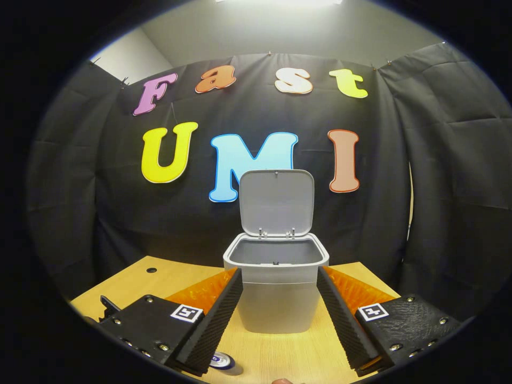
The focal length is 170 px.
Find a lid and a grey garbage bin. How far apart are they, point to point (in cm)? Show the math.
Lid: pixel (276, 190), depth ≈ 42.4 cm
Grey garbage bin: pixel (279, 254), depth ≈ 45.2 cm
Difference across the image ≈ 20.2 cm
Depth difference = 45.2 - 42.4 = 2.8 cm
Straight-line distance = √(difference across the image² + depth difference²) = √(20.2² + 2.8²) = 20.4 cm
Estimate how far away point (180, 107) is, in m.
0.596
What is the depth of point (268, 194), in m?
0.426
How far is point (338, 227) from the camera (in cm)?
71.4
